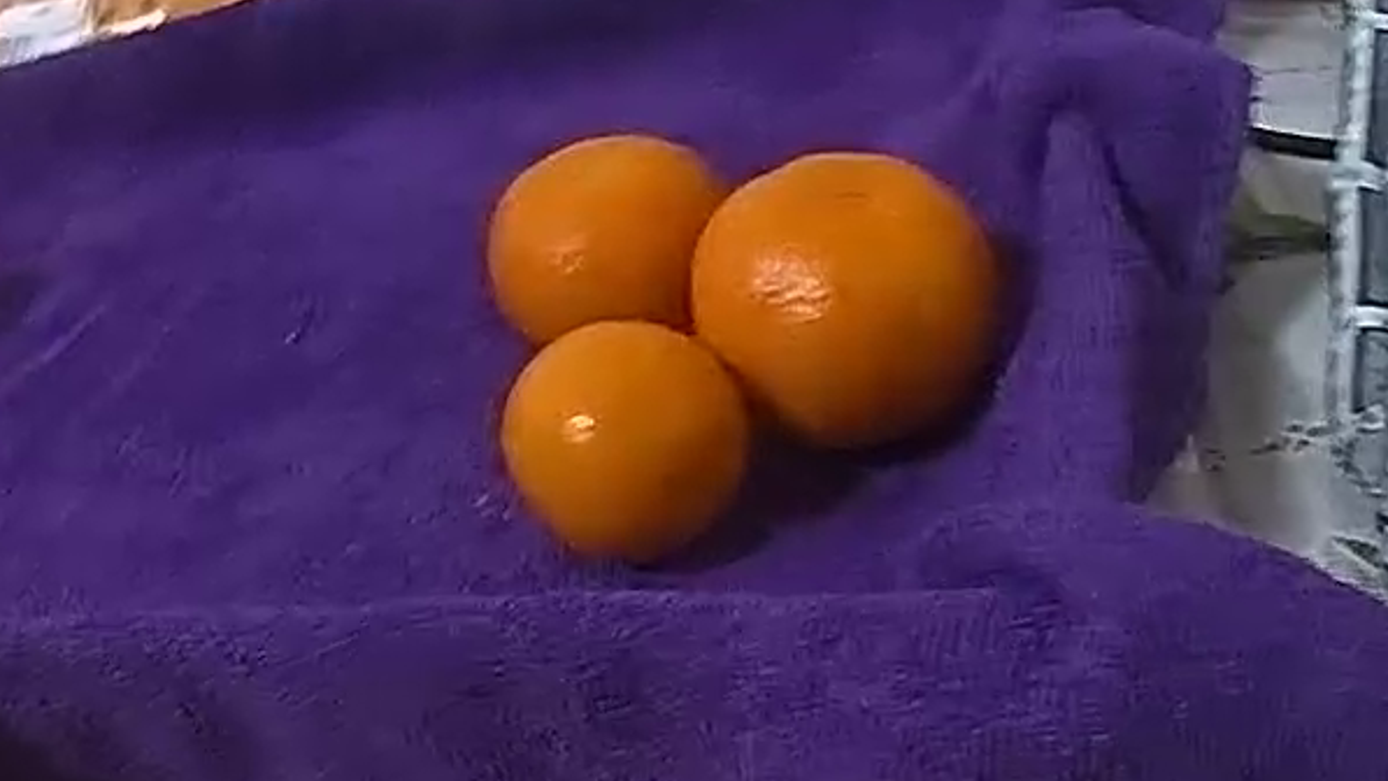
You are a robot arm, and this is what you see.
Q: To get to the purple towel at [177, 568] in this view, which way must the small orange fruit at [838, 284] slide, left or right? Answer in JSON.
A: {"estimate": "left"}
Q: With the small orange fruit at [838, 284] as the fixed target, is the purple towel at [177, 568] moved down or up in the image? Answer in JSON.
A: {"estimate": "up"}
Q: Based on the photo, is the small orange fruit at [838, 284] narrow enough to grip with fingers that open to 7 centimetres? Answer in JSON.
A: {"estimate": true}
